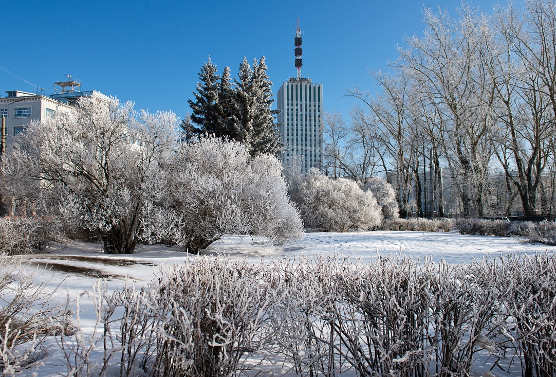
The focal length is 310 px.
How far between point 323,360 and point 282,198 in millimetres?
8721

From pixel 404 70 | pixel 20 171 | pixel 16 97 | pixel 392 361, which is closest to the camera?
pixel 392 361

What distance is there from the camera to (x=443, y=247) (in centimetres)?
1118

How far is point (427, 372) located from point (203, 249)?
1005 centimetres

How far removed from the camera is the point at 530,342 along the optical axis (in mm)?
2521

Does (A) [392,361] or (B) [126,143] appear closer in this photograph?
(A) [392,361]

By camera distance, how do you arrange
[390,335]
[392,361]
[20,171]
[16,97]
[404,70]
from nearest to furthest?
[392,361]
[390,335]
[20,171]
[404,70]
[16,97]

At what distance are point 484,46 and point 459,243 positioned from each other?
44.1ft

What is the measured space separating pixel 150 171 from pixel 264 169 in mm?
4916

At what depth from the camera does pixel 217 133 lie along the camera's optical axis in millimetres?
22307

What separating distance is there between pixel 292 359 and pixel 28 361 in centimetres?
208

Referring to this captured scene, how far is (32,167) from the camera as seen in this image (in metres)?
10.5

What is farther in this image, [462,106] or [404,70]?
[404,70]

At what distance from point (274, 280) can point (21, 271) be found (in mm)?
2620

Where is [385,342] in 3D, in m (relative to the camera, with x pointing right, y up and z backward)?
(0.77, -1.10, -2.27)

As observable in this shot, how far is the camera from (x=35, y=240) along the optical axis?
33.3 ft

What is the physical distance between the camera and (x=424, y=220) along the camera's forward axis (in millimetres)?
20579

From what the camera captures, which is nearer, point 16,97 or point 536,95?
point 536,95

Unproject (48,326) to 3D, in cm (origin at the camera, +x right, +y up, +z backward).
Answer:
(-203, -122, -272)

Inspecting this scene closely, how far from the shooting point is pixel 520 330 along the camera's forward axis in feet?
8.98

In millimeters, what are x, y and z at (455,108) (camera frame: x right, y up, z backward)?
(11145, 5044, -19903)

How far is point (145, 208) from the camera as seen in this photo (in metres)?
10.2

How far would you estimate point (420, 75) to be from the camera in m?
22.2
